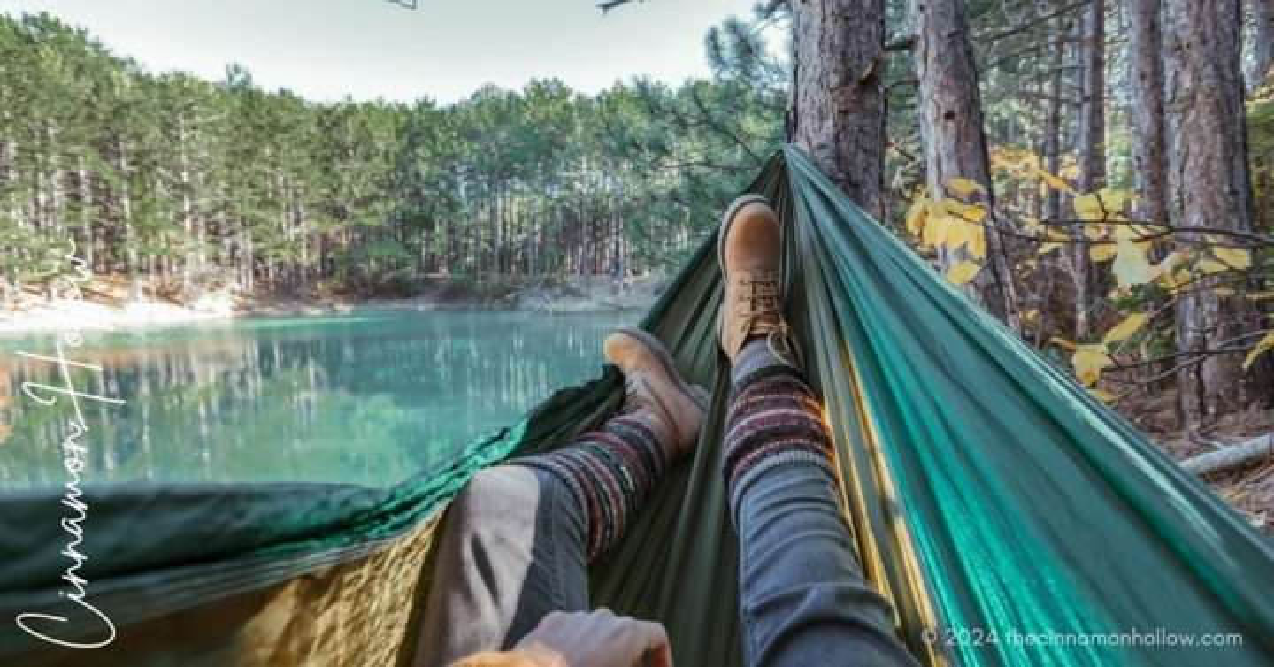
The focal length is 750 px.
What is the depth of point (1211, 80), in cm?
151.5
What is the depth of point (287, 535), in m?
0.531
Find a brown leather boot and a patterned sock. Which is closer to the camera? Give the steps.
Brown leather boot: at (752, 278), depth ≈ 105.6 cm
Patterned sock: at (770, 420), depth ≈ 88.4 cm
Compare the depths: 88.4 < 105.6
Answer: patterned sock
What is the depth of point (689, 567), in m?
0.875
